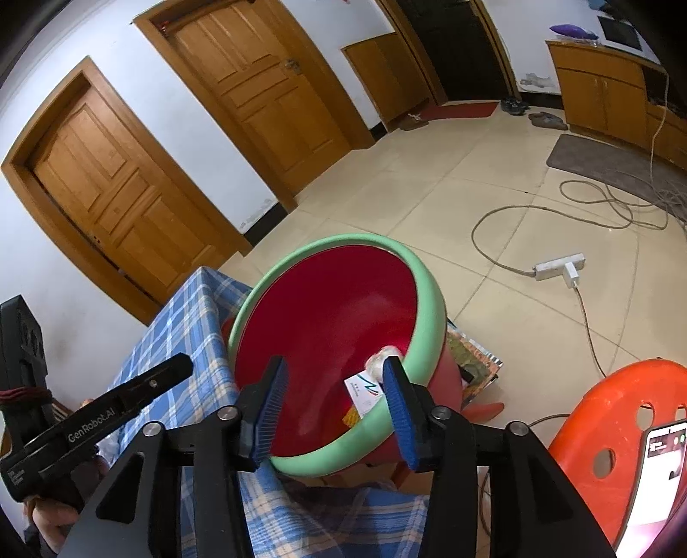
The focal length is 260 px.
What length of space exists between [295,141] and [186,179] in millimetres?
922

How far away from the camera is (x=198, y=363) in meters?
0.26

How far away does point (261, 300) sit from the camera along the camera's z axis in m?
0.32

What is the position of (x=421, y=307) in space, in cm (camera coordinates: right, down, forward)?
(5.6, 0.9, 17.2)

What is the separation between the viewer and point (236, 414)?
2.93 inches

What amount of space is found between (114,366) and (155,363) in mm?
1932

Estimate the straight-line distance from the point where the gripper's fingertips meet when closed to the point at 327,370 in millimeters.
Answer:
304

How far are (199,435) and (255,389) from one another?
0.102 ft

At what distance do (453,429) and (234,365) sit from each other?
0.27 meters

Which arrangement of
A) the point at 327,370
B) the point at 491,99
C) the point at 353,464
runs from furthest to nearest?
the point at 491,99, the point at 327,370, the point at 353,464

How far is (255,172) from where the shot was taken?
5.296 ft

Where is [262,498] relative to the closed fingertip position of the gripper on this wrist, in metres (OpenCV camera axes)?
(-0.050, 0.096, 0.000)

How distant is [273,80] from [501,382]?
2.29 metres

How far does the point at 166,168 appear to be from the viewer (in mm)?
1285

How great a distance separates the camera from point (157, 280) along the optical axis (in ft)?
5.73

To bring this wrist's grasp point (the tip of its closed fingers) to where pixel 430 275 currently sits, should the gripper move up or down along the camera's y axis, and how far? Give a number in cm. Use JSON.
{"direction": "up", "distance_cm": 5.0}

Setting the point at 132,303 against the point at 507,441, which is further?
the point at 132,303

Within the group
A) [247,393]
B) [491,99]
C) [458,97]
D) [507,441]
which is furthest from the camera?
[458,97]

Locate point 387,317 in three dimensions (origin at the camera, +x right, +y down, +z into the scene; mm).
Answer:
(72, 35, 381)

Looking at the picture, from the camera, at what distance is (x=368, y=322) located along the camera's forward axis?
0.39 metres

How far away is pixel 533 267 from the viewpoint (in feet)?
2.20

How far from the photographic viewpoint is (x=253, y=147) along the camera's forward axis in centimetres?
153.4

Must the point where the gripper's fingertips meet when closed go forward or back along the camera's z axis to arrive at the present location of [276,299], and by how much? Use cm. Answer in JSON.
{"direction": "forward", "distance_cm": 20.4}

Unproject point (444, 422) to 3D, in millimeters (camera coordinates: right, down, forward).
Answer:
(34, 41, 73)

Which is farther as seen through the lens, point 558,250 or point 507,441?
point 558,250

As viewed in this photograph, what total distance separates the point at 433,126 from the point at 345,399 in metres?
2.09

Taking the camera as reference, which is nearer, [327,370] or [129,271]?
[327,370]
